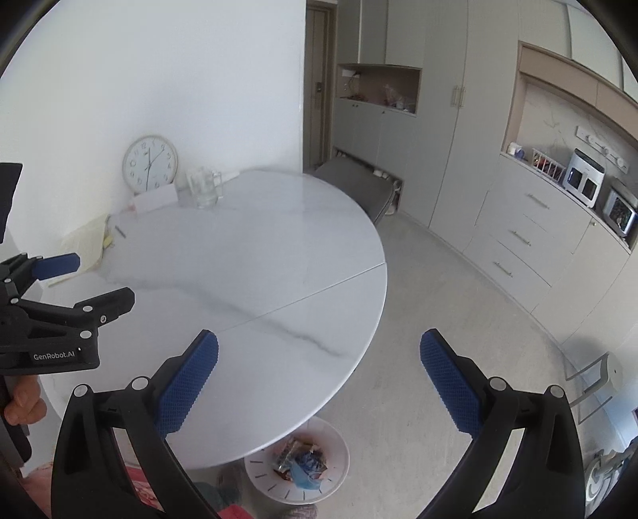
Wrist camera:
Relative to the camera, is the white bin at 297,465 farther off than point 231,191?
No.
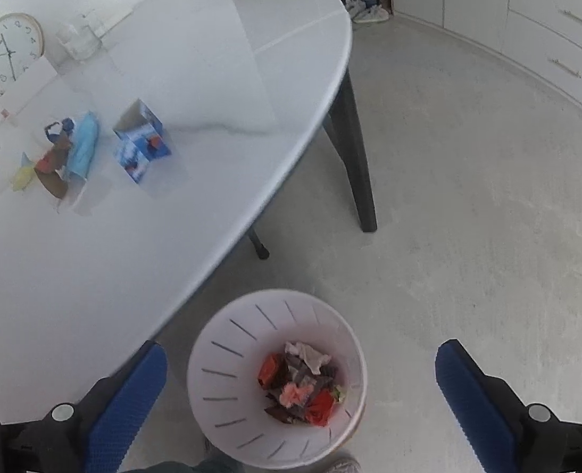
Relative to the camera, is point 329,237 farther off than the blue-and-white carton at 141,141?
Yes.
